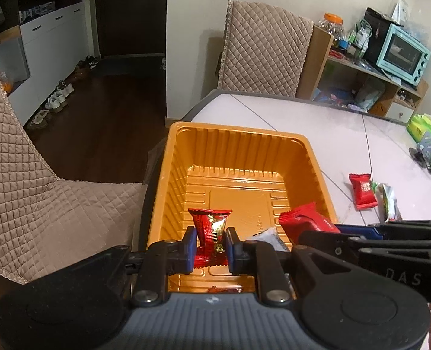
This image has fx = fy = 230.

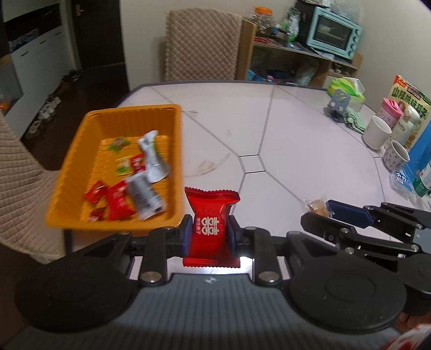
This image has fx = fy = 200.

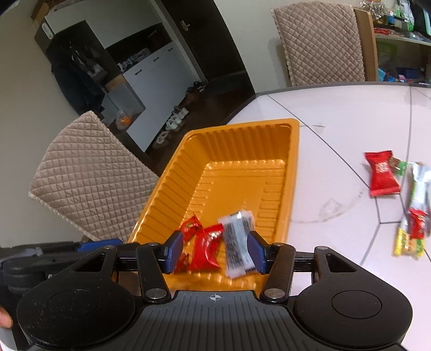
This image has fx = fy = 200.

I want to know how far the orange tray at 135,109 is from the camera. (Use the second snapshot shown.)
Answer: 394 millimetres
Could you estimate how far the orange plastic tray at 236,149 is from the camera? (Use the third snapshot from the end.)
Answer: 349 millimetres
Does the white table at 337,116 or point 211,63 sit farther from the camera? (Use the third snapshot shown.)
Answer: point 211,63
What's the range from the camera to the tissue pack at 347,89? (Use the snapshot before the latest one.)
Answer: 588 millimetres
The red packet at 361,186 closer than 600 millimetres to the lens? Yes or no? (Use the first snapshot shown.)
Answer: yes
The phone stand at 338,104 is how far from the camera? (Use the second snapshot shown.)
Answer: 535 millimetres
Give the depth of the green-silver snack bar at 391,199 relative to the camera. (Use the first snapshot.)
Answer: 339 millimetres
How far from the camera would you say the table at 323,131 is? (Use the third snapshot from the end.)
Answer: 487 millimetres
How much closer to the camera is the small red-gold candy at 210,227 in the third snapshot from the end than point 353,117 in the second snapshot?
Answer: 372 millimetres
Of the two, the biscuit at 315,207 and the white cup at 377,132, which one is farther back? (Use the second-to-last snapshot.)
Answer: the white cup
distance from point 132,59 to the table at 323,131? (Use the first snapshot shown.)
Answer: 2663 millimetres
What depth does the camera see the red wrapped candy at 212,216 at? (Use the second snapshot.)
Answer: 146 millimetres
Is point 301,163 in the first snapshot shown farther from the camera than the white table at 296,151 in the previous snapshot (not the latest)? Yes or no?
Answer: no
